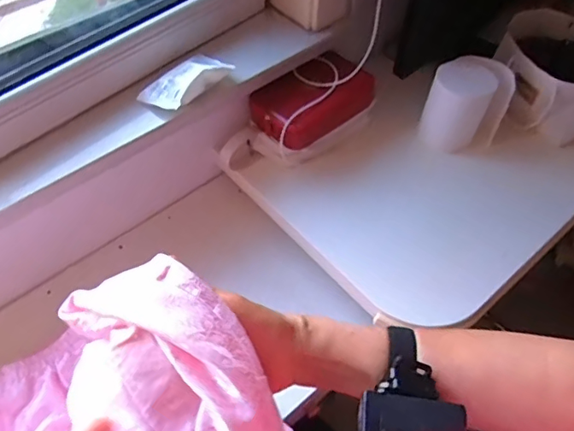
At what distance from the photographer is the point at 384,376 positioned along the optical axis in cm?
37.3

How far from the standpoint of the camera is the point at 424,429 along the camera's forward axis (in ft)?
1.122

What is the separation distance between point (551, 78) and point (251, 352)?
27.40 inches

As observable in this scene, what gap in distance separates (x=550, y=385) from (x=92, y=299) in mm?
328

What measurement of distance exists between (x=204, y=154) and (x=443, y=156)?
0.417 meters

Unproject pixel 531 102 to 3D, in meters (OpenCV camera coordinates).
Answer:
(0.404, -0.188, 0.831)

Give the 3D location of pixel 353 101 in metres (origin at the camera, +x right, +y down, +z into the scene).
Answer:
(0.107, -0.186, 0.810)

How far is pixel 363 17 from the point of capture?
92.8cm

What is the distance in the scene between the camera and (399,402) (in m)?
0.346

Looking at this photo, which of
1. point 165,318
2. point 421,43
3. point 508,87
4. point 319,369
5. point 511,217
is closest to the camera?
point 165,318

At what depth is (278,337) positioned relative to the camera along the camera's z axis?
1.208ft

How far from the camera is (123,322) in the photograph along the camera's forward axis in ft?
1.106

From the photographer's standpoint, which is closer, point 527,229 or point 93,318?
point 93,318

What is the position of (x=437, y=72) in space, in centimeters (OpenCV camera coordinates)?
(23.8, -22.7, 78.9)

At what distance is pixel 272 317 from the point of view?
370 mm

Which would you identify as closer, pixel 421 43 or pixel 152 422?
pixel 152 422

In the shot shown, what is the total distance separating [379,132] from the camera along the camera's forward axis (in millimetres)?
865

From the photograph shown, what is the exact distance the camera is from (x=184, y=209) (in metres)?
0.850

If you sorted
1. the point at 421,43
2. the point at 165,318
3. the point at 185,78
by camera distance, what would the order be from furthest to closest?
the point at 421,43 > the point at 185,78 > the point at 165,318

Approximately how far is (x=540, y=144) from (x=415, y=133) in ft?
0.721

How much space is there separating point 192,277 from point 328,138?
20.38 inches

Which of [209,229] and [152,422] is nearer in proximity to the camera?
[152,422]

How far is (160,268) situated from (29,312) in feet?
1.648
